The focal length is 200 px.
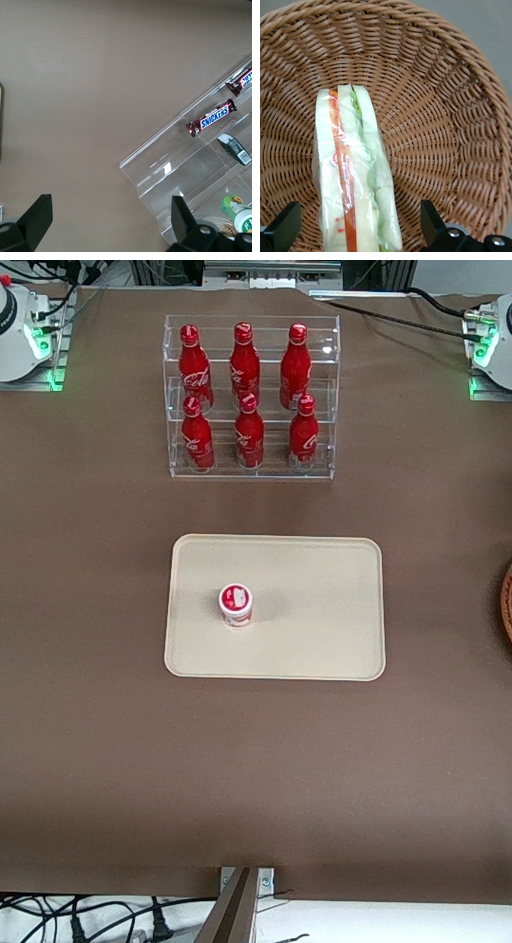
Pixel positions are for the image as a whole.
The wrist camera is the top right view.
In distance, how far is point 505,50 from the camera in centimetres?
24.5

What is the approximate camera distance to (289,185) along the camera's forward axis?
0.695 feet

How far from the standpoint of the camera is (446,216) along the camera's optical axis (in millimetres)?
217

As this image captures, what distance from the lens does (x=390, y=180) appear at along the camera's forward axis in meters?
0.14

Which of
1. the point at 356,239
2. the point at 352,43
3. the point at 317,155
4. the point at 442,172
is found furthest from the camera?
the point at 442,172

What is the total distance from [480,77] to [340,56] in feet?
0.45

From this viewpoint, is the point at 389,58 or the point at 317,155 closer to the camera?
the point at 317,155

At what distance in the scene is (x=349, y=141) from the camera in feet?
0.49

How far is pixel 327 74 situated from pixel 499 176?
19.4 cm

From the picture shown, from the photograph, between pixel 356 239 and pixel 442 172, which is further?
pixel 442 172

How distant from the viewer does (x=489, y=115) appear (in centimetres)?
19.1

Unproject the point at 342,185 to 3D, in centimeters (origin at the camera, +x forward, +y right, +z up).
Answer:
(12.8, -2.8, -3.8)

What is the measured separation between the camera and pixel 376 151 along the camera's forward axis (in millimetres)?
150

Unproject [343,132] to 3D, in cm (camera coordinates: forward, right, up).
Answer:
(15.3, -3.3, -0.5)

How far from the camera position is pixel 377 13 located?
6.96 inches

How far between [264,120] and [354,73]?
4.29 inches

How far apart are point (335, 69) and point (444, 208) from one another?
188mm
